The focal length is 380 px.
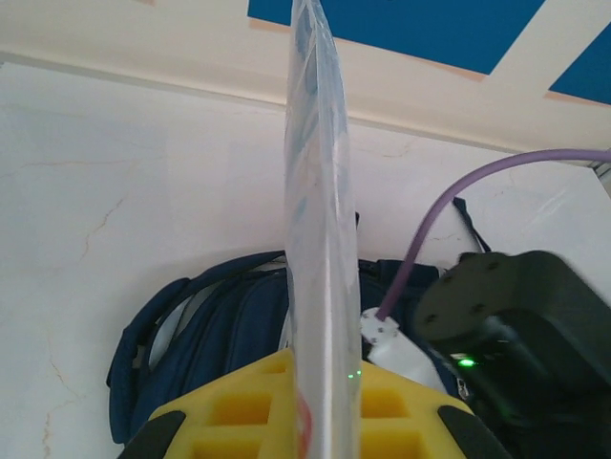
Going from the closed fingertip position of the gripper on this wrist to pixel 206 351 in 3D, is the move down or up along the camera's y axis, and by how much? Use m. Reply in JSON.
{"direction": "down", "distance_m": 0.073}

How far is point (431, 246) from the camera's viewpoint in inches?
22.22

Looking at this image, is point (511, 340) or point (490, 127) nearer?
point (511, 340)

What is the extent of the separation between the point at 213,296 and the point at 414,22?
19.49 inches

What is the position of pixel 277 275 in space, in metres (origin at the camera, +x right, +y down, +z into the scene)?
(-0.030, 0.050, 0.387)

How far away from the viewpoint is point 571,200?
0.728 metres

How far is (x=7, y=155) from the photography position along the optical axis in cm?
46.4

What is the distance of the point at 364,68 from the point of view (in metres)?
0.623

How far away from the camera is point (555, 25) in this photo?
22.70 inches

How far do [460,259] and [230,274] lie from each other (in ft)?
0.850

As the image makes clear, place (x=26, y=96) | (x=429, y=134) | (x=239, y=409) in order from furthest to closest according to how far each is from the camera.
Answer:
(x=429, y=134) → (x=26, y=96) → (x=239, y=409)

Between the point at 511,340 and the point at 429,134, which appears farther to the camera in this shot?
the point at 429,134

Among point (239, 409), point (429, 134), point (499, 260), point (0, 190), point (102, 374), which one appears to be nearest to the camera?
point (239, 409)

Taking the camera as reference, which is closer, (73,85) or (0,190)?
(0,190)

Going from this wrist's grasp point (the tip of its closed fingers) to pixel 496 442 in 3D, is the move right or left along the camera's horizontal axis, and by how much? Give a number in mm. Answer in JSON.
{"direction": "right", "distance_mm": 26}

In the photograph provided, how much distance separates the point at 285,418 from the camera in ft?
0.203

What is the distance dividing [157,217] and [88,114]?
0.204 meters

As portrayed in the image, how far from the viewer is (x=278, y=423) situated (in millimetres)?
61

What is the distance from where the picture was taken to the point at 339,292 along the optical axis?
0.070 meters

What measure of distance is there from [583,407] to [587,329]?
0.035 metres

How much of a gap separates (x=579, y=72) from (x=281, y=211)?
1.913 ft

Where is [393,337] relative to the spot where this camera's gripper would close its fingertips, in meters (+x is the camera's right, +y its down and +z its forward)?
(0.059, 0.041, 0.166)

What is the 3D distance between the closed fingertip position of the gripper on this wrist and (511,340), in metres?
0.100

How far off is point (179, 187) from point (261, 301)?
9.10 inches

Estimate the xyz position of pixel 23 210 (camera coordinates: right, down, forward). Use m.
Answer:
(-0.329, -0.019, 0.432)

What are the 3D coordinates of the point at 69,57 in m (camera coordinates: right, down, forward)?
(-0.369, -0.263, 0.578)

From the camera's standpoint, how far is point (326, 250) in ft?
0.236
